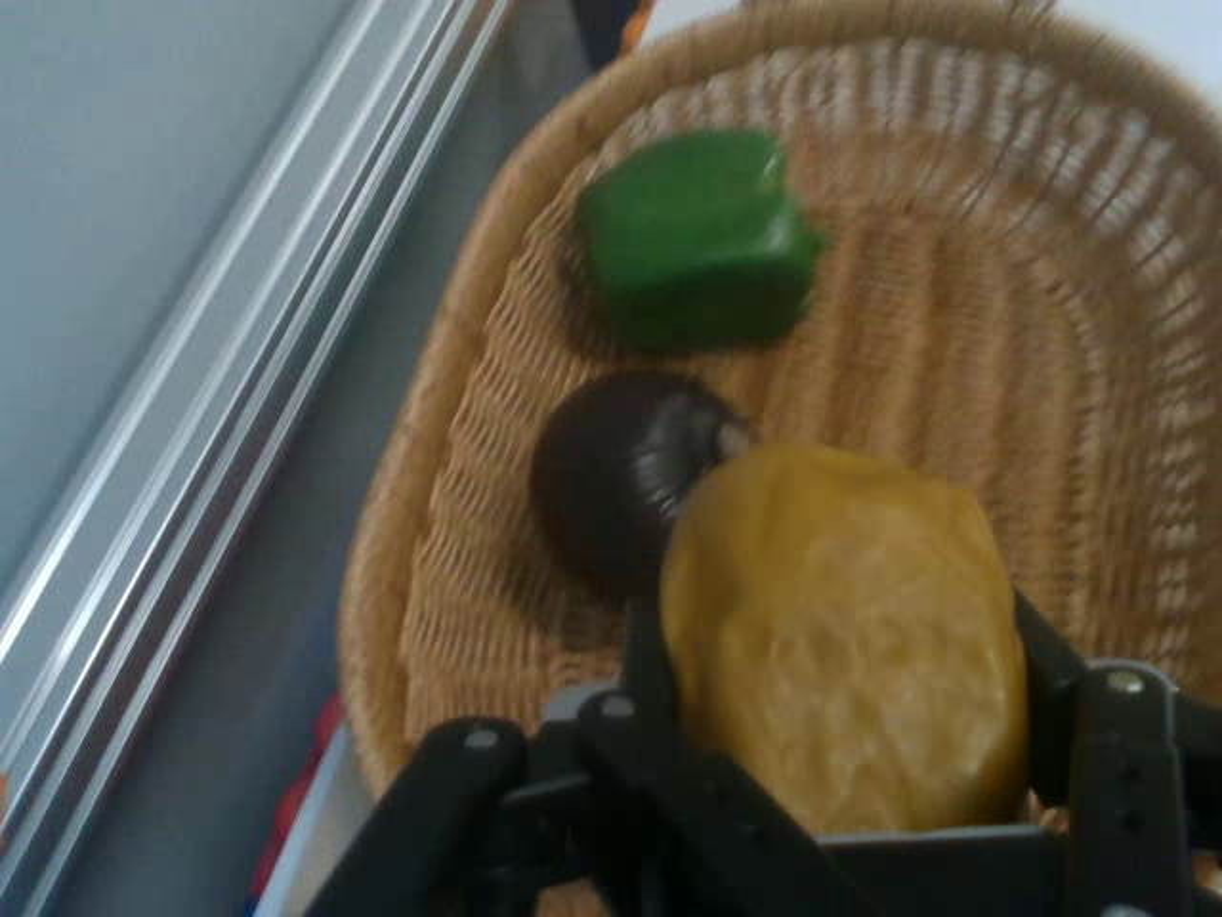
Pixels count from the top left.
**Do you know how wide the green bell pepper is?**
About 8.3 cm across.

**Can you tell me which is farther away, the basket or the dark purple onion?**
The basket is the more distant one.

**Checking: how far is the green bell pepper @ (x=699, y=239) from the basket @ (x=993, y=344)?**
Close to 11.2 cm.

